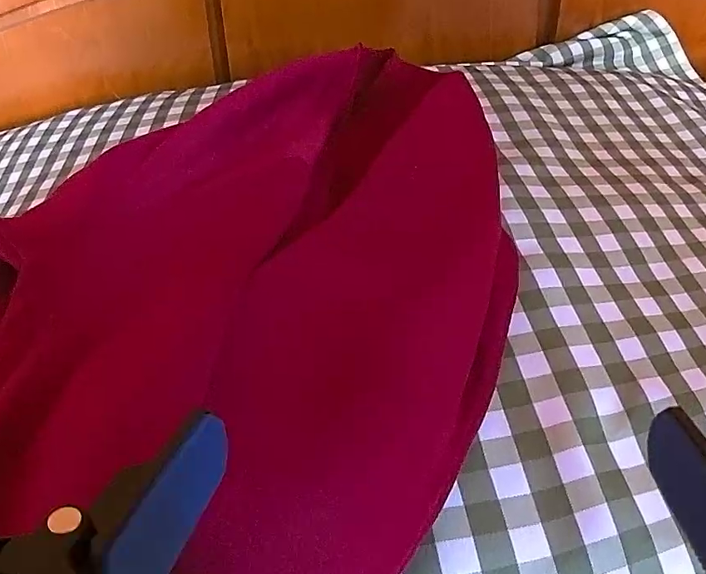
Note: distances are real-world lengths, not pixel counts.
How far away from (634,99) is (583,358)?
0.382 meters

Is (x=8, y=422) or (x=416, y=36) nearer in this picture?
(x=8, y=422)

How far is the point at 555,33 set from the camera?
0.577 m

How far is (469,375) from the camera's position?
0.223 metres

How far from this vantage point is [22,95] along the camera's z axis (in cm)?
57.5

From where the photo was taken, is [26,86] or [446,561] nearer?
[446,561]

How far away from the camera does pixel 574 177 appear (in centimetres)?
37.1

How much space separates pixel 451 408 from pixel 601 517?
81mm

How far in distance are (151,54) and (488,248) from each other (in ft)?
1.766

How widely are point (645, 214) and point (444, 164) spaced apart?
161 millimetres

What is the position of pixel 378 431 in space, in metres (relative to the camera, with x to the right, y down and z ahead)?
(0.009, 0.055, 0.189)

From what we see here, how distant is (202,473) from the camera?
0.329ft

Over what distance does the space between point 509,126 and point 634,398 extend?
0.958ft

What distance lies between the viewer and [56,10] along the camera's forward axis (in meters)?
0.513

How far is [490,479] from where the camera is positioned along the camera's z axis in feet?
0.658

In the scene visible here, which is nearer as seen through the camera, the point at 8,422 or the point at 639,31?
the point at 8,422

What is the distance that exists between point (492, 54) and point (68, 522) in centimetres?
67.4

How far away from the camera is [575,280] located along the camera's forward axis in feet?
0.943

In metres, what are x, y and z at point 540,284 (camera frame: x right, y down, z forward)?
(0.110, -0.001, 0.285)

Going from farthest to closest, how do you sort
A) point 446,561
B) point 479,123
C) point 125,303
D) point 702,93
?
point 702,93 → point 479,123 → point 125,303 → point 446,561

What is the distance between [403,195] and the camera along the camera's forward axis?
0.293 metres

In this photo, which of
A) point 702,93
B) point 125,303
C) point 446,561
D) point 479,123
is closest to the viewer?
point 446,561

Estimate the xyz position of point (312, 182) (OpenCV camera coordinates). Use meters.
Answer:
(-0.026, -0.064, 0.310)
